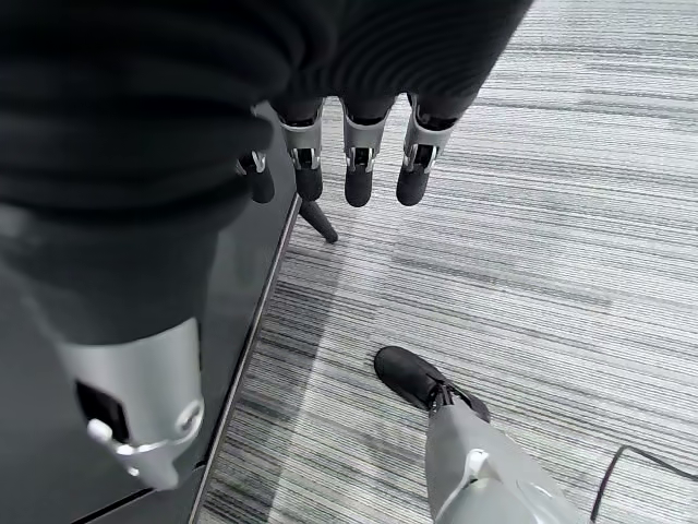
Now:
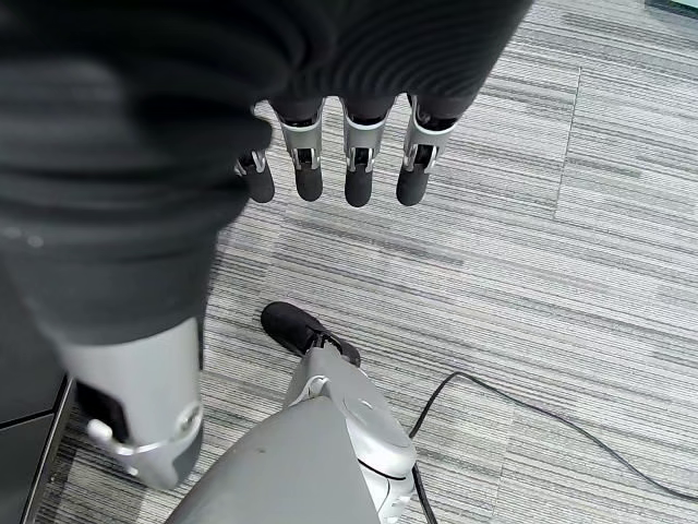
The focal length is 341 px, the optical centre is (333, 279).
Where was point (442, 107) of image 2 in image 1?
on the gripper
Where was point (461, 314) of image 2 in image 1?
[614, 366]
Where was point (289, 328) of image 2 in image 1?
[407, 376]
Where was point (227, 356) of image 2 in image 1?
[339, 402]
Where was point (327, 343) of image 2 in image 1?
[455, 396]
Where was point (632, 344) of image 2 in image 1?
out of view
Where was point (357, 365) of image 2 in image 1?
[488, 422]
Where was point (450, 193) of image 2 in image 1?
[586, 224]
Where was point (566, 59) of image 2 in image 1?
out of view
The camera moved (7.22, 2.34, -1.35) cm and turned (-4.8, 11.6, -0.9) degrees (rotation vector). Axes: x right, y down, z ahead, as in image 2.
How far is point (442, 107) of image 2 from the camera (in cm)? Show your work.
In image 1: it moves with the camera, so can't triangulate
Estimated depth ≈ 9.3 cm
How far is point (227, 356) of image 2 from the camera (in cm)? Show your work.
In image 1: (339, 402)
Lens distortion: small
Corrected for the turn = (339, 402) rotated by (4.8, -11.6, 0.9) degrees = (268, 372)
Parallax in x = 268 − 227 = 41 px
Pixels from centre = 268 − 333 = -65 px
Depth = (focal length × move right − pixels from centre × move ahead) ÷ parallax = (341 × 7.22 − (-65) × (-1.35)) ÷ 41 = (2462.02 − 87.75) ÷ 41 = 2374.27 ÷ 41 = 57.9 cm
